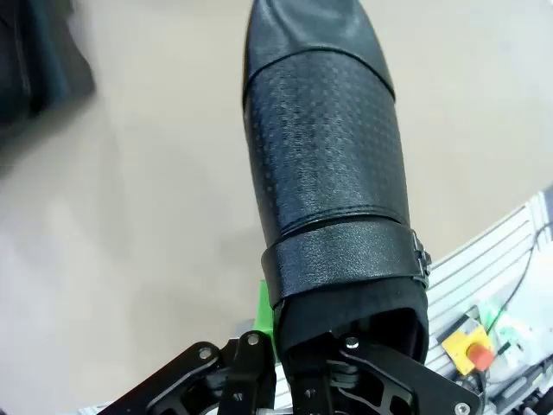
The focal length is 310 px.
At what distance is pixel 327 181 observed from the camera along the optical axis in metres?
0.112

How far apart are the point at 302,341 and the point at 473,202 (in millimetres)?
312

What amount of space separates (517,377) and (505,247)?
0.350 meters

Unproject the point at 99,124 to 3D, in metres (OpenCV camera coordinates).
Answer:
(-0.183, -0.091, 0.278)

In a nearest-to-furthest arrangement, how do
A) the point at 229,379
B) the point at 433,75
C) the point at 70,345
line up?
1. the point at 229,379
2. the point at 433,75
3. the point at 70,345

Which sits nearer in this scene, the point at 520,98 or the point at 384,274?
the point at 384,274

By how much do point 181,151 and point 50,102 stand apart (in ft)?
0.450

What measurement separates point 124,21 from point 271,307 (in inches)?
12.66

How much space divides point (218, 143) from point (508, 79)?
0.362 meters

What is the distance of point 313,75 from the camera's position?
0.118 m

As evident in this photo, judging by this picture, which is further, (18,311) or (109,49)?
(18,311)

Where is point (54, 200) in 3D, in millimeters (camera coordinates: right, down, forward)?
(-249, -14, 286)

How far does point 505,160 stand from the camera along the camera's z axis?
309mm

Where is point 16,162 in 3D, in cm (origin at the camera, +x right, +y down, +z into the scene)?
(-31.0, -6.0, 27.5)

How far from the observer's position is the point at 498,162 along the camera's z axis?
12.14 inches

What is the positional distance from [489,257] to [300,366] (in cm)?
53.0

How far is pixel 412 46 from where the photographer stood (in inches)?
11.12

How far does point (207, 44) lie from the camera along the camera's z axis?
0.891 ft

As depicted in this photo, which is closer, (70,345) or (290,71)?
(290,71)

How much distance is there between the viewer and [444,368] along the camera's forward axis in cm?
49.5

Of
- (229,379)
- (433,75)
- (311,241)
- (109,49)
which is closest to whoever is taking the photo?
(229,379)

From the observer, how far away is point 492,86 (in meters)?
0.294

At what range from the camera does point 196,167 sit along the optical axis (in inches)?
11.47
